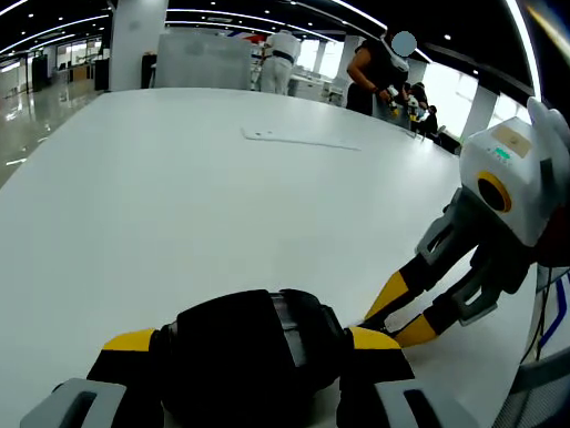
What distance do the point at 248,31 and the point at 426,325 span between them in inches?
282.72

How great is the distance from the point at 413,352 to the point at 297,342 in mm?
171

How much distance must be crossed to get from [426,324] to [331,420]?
9.3cm

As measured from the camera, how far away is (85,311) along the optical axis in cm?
12.0

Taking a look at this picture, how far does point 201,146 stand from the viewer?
0.380 meters

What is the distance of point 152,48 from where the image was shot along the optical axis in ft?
11.089

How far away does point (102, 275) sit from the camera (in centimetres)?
15.0

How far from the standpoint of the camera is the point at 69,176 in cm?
23.4

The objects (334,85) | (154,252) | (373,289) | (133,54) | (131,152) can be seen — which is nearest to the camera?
(154,252)

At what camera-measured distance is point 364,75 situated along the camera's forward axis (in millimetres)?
1265

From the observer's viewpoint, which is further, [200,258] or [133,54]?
[133,54]

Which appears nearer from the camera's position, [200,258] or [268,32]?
[200,258]

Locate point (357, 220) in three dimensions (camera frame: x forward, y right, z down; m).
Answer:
(0.312, 0.100, 0.008)

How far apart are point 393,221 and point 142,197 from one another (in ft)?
1.152

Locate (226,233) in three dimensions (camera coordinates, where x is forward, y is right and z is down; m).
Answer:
(0.231, -0.058, 0.019)

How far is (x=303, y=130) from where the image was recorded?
23.47 inches

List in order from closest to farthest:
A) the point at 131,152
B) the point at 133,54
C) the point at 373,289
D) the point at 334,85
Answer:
the point at 373,289 < the point at 131,152 < the point at 133,54 < the point at 334,85

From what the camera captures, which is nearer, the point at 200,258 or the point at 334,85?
the point at 200,258

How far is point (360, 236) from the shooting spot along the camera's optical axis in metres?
0.283

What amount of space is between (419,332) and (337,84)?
5.789 m

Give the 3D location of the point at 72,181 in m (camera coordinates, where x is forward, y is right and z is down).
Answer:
(0.229, -0.296, -0.052)

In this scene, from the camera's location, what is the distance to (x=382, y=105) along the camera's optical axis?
1311 mm

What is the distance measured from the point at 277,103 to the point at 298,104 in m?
0.134
